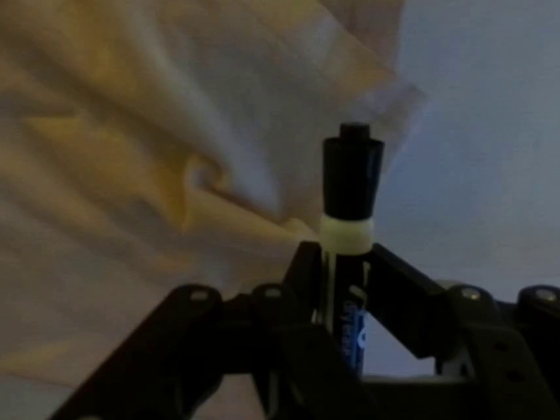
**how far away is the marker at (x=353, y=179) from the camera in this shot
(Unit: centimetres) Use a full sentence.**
The marker at (x=353, y=179) appears at a camera distance of 14.5 cm.

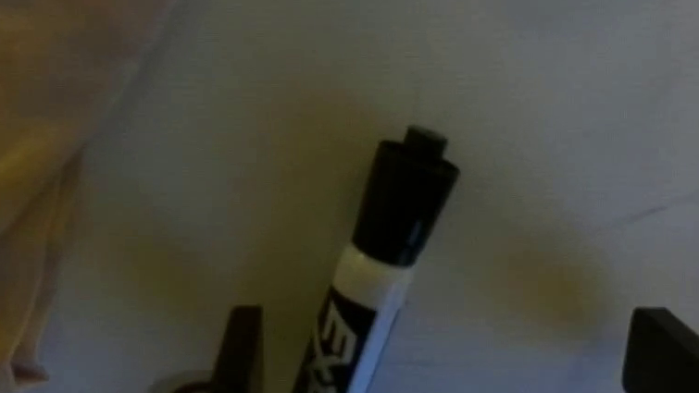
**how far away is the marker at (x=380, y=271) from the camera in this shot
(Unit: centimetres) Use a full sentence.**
The marker at (x=380, y=271) appears at a camera distance of 15.7 cm.

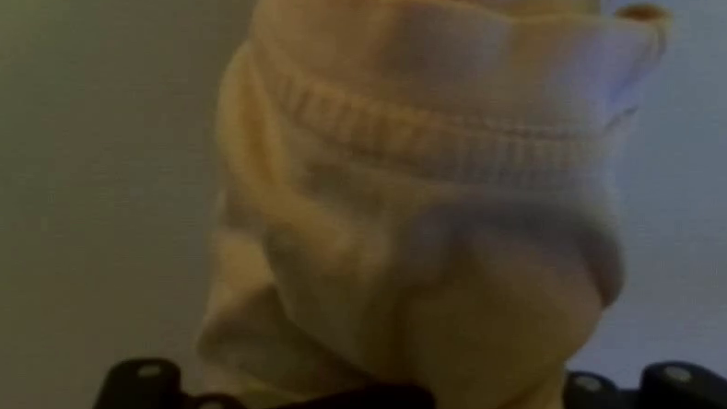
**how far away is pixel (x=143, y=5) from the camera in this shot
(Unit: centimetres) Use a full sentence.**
Pixel (x=143, y=5) appears at a camera distance of 18.9 cm.

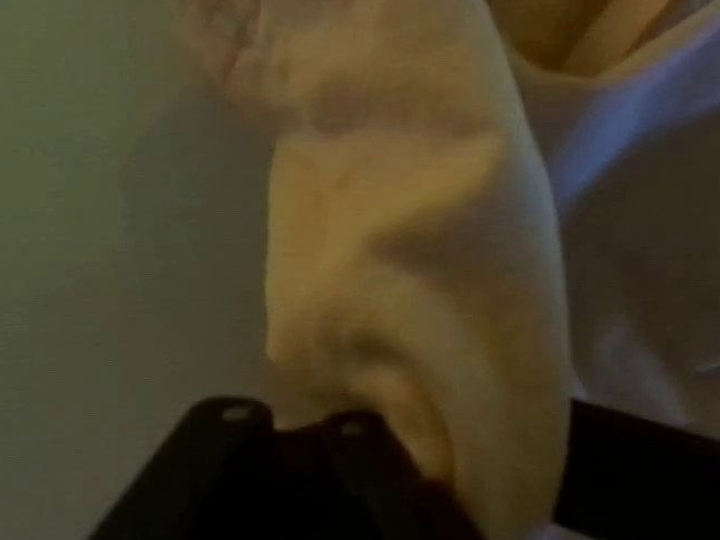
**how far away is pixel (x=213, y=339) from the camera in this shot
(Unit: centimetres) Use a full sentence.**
Pixel (x=213, y=339) appears at a camera distance of 21.8 cm.

